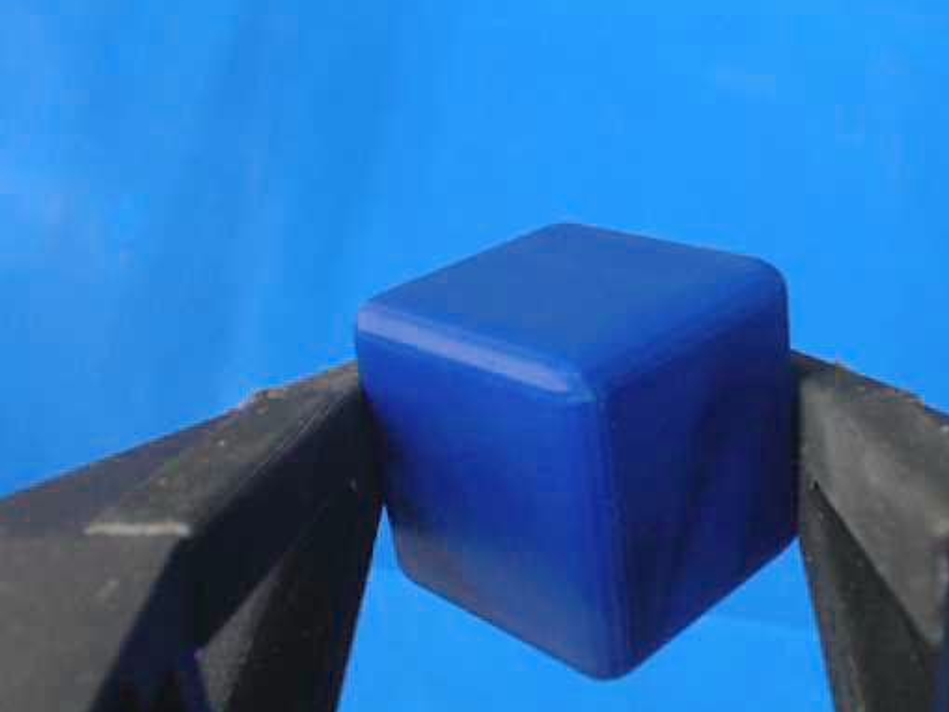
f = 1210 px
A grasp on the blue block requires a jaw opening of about 4.5 centimetres.
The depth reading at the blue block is 11.2 centimetres.
